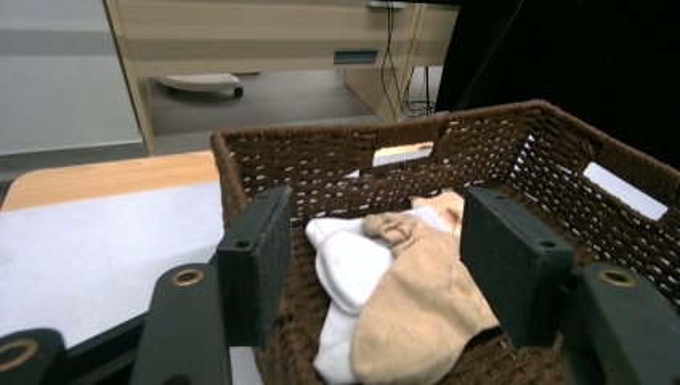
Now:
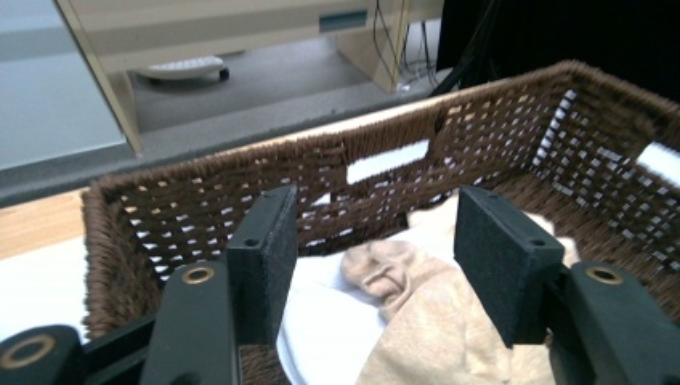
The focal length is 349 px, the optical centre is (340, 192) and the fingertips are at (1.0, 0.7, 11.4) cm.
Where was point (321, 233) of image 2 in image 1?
[348, 201]
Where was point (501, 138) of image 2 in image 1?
[486, 150]
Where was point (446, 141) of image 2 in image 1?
[446, 145]
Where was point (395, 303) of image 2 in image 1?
[403, 245]
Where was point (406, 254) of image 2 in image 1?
[411, 220]
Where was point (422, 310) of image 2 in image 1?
[422, 252]
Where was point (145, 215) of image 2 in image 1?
[238, 160]
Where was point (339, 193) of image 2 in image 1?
[365, 171]
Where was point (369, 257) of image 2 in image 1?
[384, 219]
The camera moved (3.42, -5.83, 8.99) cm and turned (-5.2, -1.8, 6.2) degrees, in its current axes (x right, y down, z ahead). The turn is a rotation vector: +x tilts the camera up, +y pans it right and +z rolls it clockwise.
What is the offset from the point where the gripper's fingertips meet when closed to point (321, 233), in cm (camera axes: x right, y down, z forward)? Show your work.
Match in image 1: (348, 201)
Lens distortion: small
Corrected for the turn = (348, 201) rotated by (5.2, 1.8, -6.2) degrees = (358, 168)
Shift in y = 168 - 233 = -65 px
Pixels from centre = 168 - 192 = -24 px
Depth = (focal length * move down - pixels from centre * move ahead) / shift = (349 * (-5.83) - (-24) * 8.99) / (-65) = (-2034.67 - (-215.76)) / (-65) = -1818.91 / (-65) = 28.0 cm
Right of the camera = (x - centre x) * depth / focal length = (321 - 340) * 28.0 / 349 = -1.5 cm
Down from the camera = (y - centre y) * depth / focal length = (233 - 192) * 28.0 / 349 = 3.3 cm
Offset = (right, down, depth) - fingertips = (-1.5, 3.3, 28.0) - (1.0, 0.7, 11.4) = (-2.5, 2.6, 16.6) cm
Would the fingertips close on that exact spot? no
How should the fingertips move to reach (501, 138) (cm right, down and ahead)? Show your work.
Match in image 1: (486, 150)
Lens distortion: small
Corrected for the turn = (486, 150) rotated by (5.2, 1.8, -6.2) degrees = (494, 100)
Shift in y = 100 - 138 = -38 px
Pixels from centre = 100 - 192 = -92 px
Depth = (focal length * move down - pixels from centre * move ahead) / shift = (349 * (-5.83) - (-92) * 8.99) / (-38) = (-2034.67 - (-827.08)) / (-38) = -1207.59 / (-38) = 31.8 cm
Right of the camera = (x - centre x) * depth / focal length = (501 - 340) * 31.8 / 349 = 14.7 cm
Down from the camera = (y - centre y) * depth / focal length = (138 - 192) * 31.8 / 349 = -4.9 cm
Offset = (right, down, depth) - fingertips = (14.7, -4.9, 31.8) - (1.0, 0.7, 11.4) = (13.7, -5.6, 20.4) cm
Would the fingertips close on that exact spot? no
